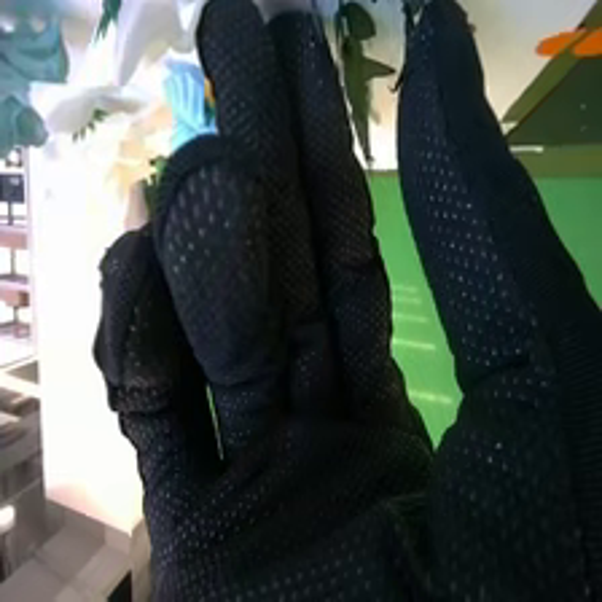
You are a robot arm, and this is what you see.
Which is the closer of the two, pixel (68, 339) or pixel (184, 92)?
That would be pixel (184, 92).
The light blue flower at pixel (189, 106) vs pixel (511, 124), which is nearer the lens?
The light blue flower at pixel (189, 106).
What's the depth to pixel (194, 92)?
136mm.
